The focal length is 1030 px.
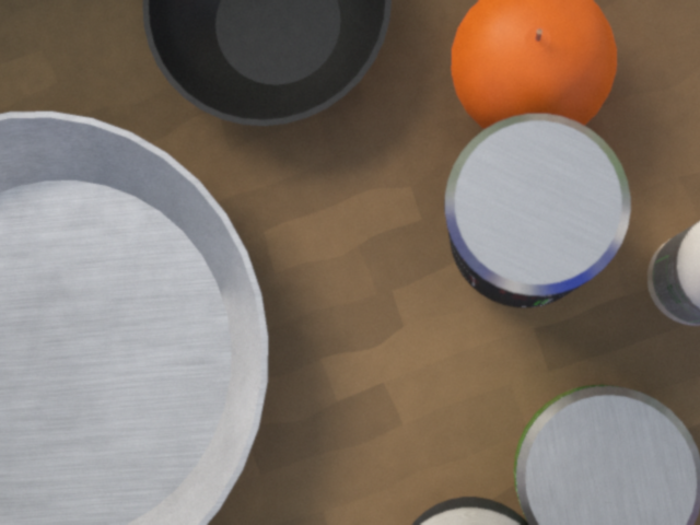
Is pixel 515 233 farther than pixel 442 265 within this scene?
No

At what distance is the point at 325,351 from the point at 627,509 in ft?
0.539

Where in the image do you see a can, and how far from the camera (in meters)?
(535, 209), 0.409 meters

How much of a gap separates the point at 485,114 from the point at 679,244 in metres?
0.106

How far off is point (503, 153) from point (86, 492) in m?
0.278

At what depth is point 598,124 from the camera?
1.701 feet

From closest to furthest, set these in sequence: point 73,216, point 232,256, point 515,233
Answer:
1. point 515,233
2. point 232,256
3. point 73,216

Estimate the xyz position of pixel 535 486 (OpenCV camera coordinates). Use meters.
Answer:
(0.085, 0.103, 0.472)

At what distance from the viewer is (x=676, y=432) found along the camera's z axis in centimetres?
46.7

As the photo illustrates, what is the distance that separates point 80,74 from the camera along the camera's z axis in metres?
0.553

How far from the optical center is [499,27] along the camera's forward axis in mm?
459

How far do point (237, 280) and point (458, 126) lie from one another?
13.8cm

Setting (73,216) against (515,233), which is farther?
(73,216)

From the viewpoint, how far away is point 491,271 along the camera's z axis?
409 mm

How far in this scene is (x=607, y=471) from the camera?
468 mm

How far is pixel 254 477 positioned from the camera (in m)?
0.522

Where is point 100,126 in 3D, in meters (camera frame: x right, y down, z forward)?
(-0.121, -0.066, 0.501)

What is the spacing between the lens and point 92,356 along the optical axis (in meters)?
0.533
